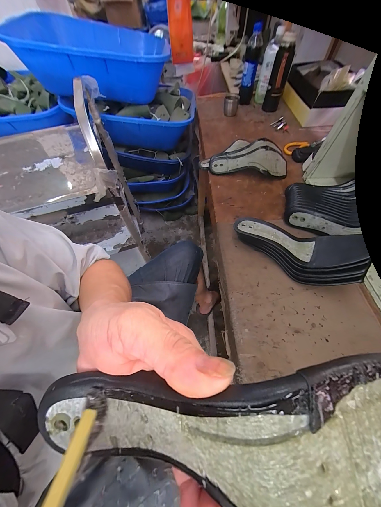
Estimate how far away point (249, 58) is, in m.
0.681
